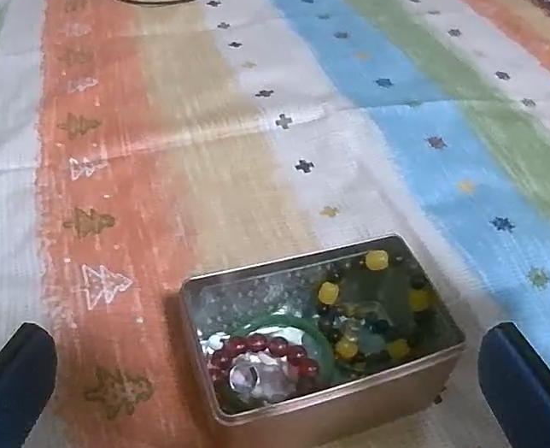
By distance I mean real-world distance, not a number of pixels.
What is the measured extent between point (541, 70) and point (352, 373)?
1.814ft

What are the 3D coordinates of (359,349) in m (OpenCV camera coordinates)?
(0.056, 0.082, 0.336)

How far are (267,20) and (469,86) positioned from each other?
0.276 metres

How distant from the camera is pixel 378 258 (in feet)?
1.030

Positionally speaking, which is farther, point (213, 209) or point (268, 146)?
point (268, 146)

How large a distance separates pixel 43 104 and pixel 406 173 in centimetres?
36.5

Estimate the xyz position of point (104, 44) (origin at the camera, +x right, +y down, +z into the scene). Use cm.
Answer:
(-20.5, -21.3, 58.2)

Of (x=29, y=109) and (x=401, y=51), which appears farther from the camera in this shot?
(x=401, y=51)

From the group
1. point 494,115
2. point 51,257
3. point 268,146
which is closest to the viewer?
point 51,257

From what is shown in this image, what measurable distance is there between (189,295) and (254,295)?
0.149ft

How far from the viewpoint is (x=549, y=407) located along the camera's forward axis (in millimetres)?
81

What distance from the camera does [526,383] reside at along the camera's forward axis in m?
0.090

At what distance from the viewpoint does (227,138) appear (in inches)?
18.84

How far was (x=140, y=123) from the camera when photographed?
1.595 ft

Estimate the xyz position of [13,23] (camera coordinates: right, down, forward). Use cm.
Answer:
(-35.5, -26.6, 61.0)

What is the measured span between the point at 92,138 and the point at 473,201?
1.159 feet

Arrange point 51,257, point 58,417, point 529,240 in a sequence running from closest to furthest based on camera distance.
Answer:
point 58,417 → point 51,257 → point 529,240

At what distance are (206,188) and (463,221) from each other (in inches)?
8.66

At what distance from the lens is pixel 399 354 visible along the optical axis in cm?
32.0

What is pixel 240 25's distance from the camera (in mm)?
640

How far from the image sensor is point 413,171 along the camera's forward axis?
1.537 ft

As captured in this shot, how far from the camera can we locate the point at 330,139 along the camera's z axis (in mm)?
488

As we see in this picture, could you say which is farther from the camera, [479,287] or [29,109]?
[29,109]
